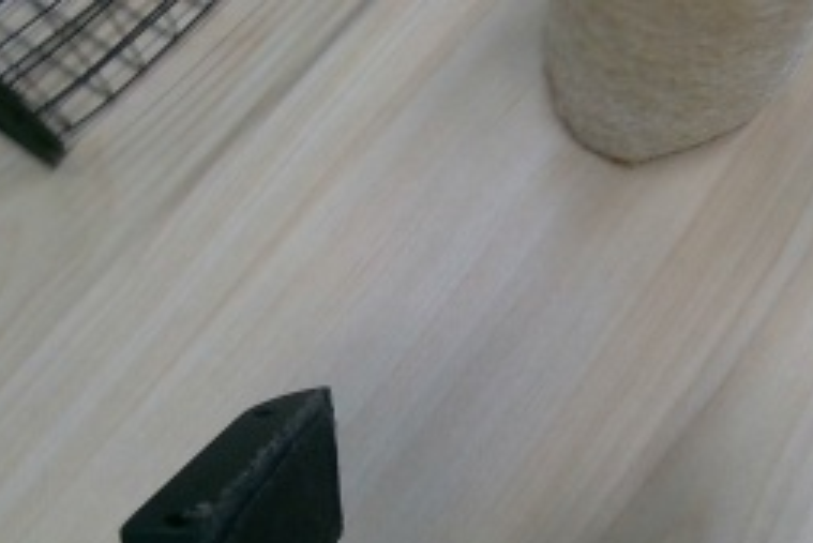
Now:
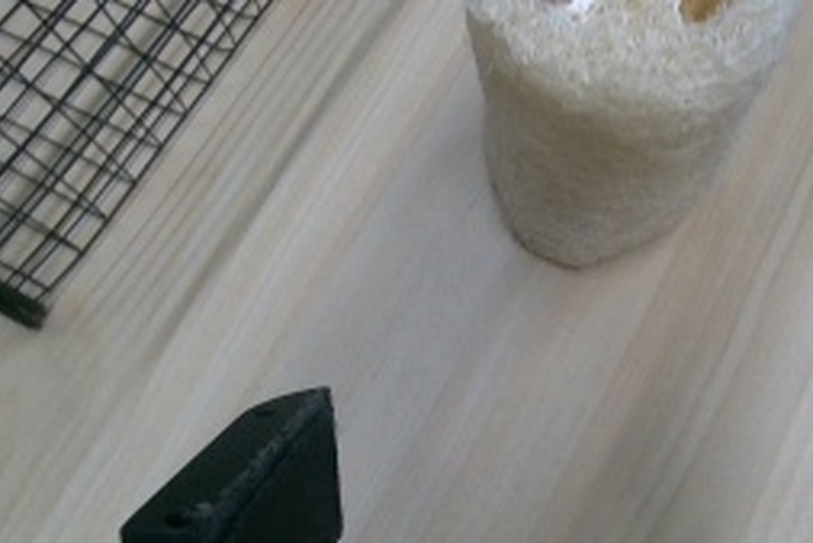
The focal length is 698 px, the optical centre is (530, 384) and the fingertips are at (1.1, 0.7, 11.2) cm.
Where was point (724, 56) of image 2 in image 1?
out of view
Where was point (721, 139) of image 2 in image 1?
[805, 9]
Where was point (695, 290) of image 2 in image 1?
[749, 200]
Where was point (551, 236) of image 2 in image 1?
[605, 120]
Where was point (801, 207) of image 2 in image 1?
out of view
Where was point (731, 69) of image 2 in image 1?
out of view
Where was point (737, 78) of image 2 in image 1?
out of view
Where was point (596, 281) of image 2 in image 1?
[645, 179]
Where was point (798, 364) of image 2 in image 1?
out of view
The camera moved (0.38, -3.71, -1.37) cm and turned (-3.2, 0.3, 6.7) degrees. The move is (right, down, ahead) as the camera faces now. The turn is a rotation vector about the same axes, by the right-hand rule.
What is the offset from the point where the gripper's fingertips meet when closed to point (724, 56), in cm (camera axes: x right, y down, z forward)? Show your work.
In image 1: out of view, so can't triangulate
Depth by eye ≈ 11.8 cm
Right of the camera = (x - centre x) * depth / focal length = (724 - 530) * 11.8 / 698 = 3.3 cm
Down from the camera = (y - centre y) * depth / focal length = (56 - 384) * 11.8 / 698 = -5.5 cm
Offset = (right, down, depth) - fingertips = (3.3, -5.5, 11.8) - (1.1, 0.7, 11.2) = (2.2, -6.2, 0.6) cm
Between the fingers? no
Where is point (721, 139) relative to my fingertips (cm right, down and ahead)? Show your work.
In image 1: (805, 9)
Lens distortion: small
Corrected for the turn = (805, 9) rotated by (3.2, -0.3, -6.7) degrees = (761, -73)
Shift in y = -73 - 139 = -212 px
Pixels from centre = -73 - 384 = -457 px
Depth = (focal length * move down - pixels from centre * move ahead) / shift = (698 * (-3.71) - (-457) * (-1.37)) / (-212) = (-2589.58 - 626.09) / (-212) = -3215.67 / (-212) = 15.2 cm
Right of the camera = (x - centre x) * depth / focal length = (721 - 530) * 15.2 / 698 = 4.2 cm
Down from the camera = (y - centre y) * depth / focal length = (139 - 384) * 15.2 / 698 = -5.3 cm
Offset = (right, down, depth) - fingertips = (4.2, -5.3, 15.2) - (1.1, 0.7, 11.2) = (3.1, -6.0, 4.0) cm
Between the fingers? no
